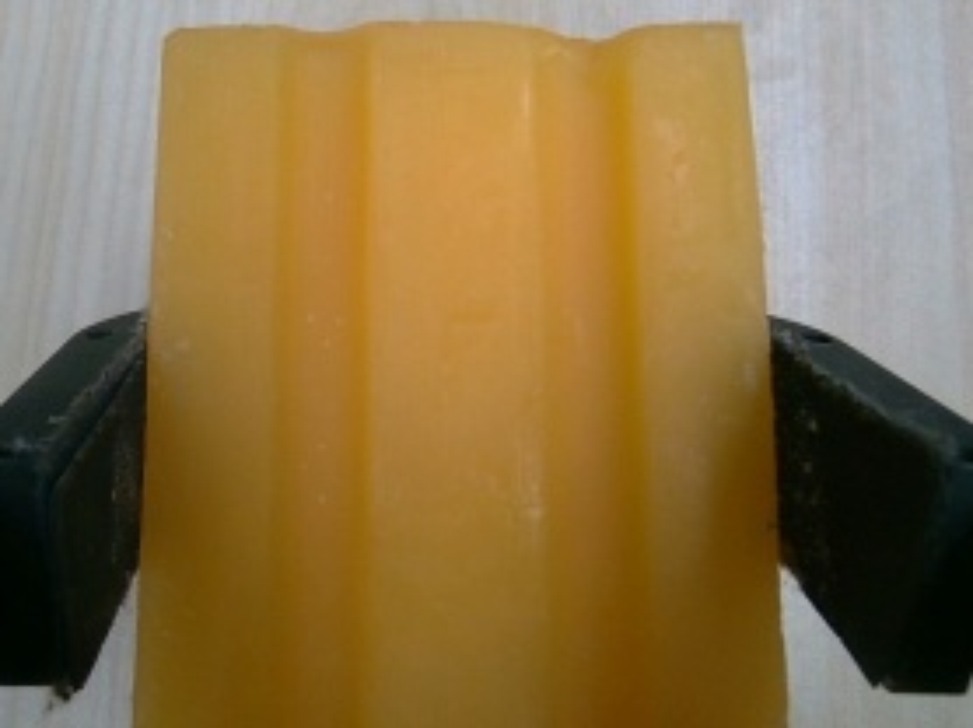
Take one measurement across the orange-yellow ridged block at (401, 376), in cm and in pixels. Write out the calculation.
Real size ≈ 6.2 cm
Edges: (152, 376), (768, 376)
Apparent size = 768 - 152 = 616 px
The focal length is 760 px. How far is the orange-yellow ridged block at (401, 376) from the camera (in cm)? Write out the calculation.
Distance from the camera = focal length × real size / apparent size = 760 × 6.2 / 616 = 7.6 cm
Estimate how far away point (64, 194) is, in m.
0.181
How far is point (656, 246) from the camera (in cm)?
7.6
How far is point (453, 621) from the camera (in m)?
0.071
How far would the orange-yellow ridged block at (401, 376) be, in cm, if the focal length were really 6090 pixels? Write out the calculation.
Distance from the camera = focal length × real size / apparent size = 6090 × 6.2 / 616 = 61.3 cm
